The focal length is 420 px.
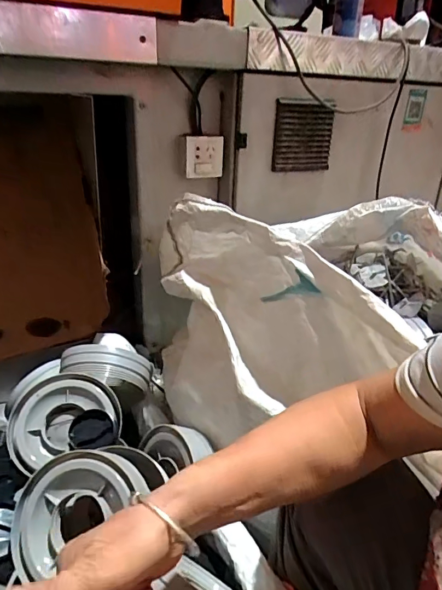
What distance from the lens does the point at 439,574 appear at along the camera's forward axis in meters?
0.264

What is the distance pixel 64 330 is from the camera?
100.9 centimetres

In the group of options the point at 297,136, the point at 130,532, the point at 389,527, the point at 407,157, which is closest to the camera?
the point at 130,532

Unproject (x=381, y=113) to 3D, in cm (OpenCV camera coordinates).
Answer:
(38.1, -43.1, 100.5)

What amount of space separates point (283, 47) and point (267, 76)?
60 millimetres

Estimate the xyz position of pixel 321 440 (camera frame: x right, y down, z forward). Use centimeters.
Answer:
(8.4, 12.1, 35.3)

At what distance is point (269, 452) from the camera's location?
0.346 m

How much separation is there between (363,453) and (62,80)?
807mm

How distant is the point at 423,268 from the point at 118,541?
86.4 centimetres

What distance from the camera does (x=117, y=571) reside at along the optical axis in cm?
26.9

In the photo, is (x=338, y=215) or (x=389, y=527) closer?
(x=389, y=527)

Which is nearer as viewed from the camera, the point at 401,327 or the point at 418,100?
the point at 401,327

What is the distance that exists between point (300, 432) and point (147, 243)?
2.475 feet

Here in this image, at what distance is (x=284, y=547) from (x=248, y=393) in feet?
0.592

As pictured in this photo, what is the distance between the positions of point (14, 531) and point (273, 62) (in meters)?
0.915

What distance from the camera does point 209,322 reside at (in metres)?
0.675

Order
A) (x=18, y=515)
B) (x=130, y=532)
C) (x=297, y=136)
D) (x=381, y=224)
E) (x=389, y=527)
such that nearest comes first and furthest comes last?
(x=130, y=532)
(x=389, y=527)
(x=18, y=515)
(x=381, y=224)
(x=297, y=136)

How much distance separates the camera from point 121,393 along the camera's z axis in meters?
0.842

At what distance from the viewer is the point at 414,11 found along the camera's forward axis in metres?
1.109

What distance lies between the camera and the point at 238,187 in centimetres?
99.7

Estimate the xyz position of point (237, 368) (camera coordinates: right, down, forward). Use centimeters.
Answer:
(2.2, 9.9, 57.0)

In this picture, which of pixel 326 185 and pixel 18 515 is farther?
pixel 326 185

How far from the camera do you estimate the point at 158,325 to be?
1.214 meters
